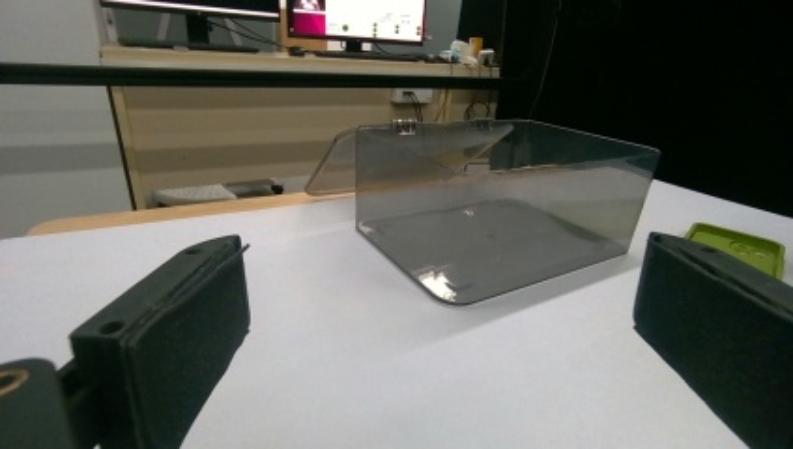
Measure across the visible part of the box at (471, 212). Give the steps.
True size ≈ 25.7 cm
Opposite edges: (356, 212), (640, 212)
Size in pixels = 640 − 356 = 284 px
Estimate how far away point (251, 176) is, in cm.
143.5
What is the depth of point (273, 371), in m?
0.220
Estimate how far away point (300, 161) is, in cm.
150.2
